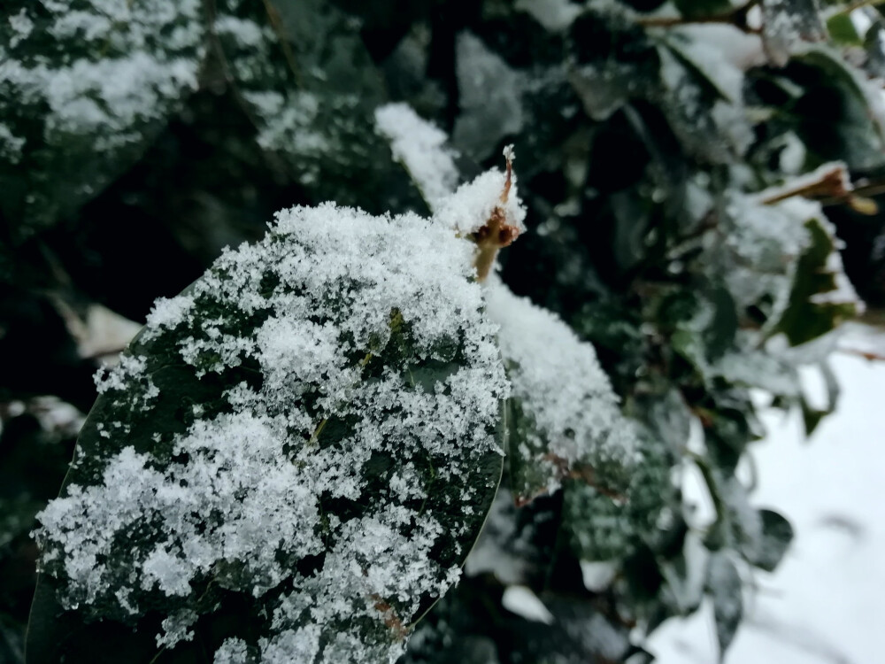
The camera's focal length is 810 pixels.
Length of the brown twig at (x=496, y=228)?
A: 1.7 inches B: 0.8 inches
B

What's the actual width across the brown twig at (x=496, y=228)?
0.2 inches

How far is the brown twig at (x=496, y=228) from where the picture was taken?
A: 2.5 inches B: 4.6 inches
B

